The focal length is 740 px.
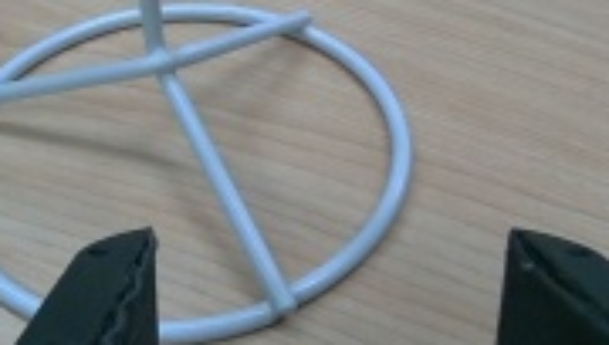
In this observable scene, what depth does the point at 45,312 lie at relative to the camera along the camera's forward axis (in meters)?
0.08

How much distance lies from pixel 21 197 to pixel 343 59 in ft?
0.36

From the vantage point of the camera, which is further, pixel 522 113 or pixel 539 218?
pixel 522 113

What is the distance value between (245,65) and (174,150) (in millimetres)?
44

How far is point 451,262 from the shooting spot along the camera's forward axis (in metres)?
0.19

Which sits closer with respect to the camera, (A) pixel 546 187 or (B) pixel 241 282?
(B) pixel 241 282

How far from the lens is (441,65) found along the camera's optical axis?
0.25 meters

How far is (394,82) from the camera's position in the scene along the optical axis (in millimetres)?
243

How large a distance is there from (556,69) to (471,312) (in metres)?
0.10

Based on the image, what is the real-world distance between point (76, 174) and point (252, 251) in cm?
6.5

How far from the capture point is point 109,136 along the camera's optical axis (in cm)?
22.2

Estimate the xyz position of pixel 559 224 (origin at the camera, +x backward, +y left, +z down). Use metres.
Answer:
(-0.203, -0.069, 0.015)

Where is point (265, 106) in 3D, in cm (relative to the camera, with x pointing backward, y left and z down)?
(-23.3, 1.2, -2.0)

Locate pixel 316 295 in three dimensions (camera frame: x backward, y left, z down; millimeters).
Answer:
(-184, -3, 31)

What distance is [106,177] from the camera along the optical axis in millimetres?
210

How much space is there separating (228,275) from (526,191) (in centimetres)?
8.8

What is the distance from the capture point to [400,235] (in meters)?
0.20

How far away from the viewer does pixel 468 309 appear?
0.598 feet

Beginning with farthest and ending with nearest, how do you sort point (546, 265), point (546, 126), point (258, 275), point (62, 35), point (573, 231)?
point (62, 35)
point (546, 126)
point (573, 231)
point (258, 275)
point (546, 265)

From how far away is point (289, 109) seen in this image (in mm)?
232

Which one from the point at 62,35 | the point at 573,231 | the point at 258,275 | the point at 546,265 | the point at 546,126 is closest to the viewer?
the point at 546,265

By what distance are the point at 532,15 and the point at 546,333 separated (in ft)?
0.67

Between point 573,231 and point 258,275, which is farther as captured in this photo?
point 573,231
